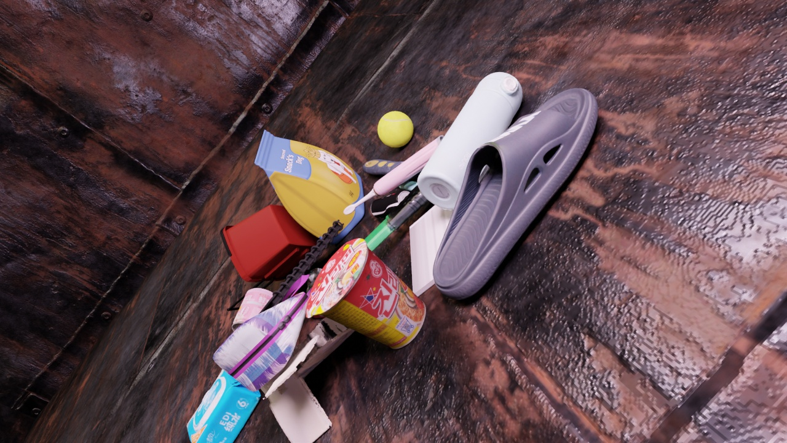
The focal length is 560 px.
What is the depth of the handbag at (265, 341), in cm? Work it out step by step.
Opposite edges: (225, 372), (305, 293)
Actual span across the view ≈ 14.2 cm
Span in the image = √((305 − 225)² + (372 − 293)²) = 112 px
Distance = focal length × actual span ÷ span in the image = 560 × 14.2 ÷ 112 = 71.0 cm
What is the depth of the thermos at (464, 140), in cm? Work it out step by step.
Opposite edges: (512, 75), (428, 200)
Actual span across the view ≈ 19.6 cm
Span in the image = √((512 − 428)² + (200 − 75)²) = 151 px
Distance = focal length × actual span ÷ span in the image = 560 × 19.6 ÷ 151 = 72.7 cm
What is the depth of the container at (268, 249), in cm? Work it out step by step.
Opposite edges: (238, 273), (314, 236)
Actual span across the view ≈ 16.2 cm
Span in the image = √((314 − 238)² + (273 − 236)²) = 85 px
Distance = focal length × actual span ÷ span in the image = 560 × 16.2 ÷ 85 = 106.7 cm
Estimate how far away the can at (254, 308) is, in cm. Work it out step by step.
Opposite edges: (263, 288), (233, 329)
Actual span across the view ≈ 9.3 cm
Span in the image = √((263 − 233)² + (329 − 288)²) = 51 px
Distance = focal length × actual span ÷ span in the image = 560 × 9.3 ÷ 51 = 102.1 cm
